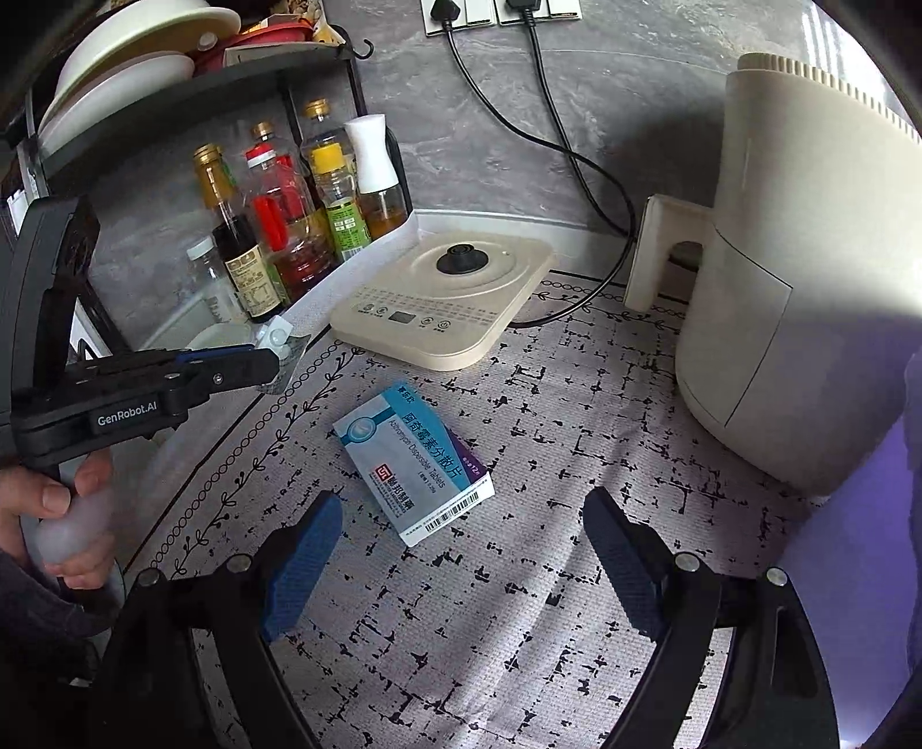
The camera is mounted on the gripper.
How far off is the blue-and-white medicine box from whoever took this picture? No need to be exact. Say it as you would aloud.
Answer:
twenty-one centimetres
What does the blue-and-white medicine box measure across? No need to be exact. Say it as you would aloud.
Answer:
six centimetres
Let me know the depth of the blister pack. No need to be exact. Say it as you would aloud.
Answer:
eighteen centimetres
